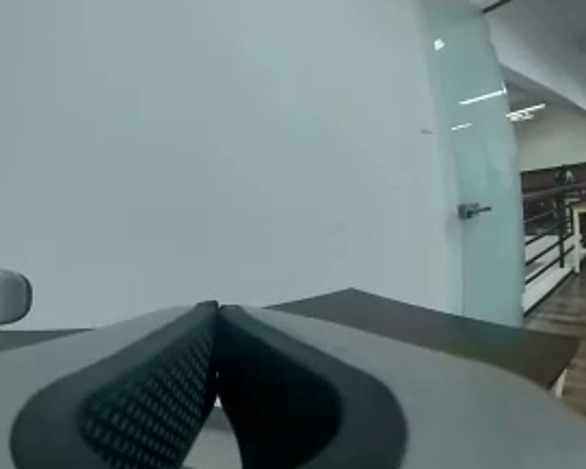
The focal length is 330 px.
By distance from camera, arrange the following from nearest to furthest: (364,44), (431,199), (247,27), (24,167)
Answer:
1. (24,167)
2. (247,27)
3. (364,44)
4. (431,199)

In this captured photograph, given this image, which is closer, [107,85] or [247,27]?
[107,85]

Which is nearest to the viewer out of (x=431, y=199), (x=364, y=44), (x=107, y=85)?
(x=107, y=85)

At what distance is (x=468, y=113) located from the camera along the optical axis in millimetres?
1885

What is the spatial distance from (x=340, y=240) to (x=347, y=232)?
4.8cm

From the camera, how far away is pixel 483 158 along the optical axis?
1.954 meters

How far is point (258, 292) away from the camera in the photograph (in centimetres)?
120.9

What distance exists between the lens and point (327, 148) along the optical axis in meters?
1.336

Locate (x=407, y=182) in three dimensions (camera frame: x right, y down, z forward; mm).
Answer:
(574, -238, 1638)

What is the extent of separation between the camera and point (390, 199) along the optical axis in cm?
156.8

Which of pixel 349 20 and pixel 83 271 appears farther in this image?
pixel 349 20

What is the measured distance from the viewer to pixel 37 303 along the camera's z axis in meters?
0.807

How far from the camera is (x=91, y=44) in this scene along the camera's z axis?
783 millimetres

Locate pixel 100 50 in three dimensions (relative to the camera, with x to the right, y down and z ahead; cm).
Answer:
(-60.2, -56.4, 80.2)

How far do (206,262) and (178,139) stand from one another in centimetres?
42.3

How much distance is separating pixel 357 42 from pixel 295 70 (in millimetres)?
450

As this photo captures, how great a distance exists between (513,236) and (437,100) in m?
1.099

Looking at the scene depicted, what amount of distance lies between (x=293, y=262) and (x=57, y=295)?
2.680 ft

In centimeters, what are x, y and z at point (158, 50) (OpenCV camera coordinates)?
(-43.7, -60.5, 91.1)

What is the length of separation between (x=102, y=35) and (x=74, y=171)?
1.526 feet

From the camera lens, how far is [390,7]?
1568mm

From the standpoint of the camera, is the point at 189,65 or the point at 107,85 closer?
the point at 107,85

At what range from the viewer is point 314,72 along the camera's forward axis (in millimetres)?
1280
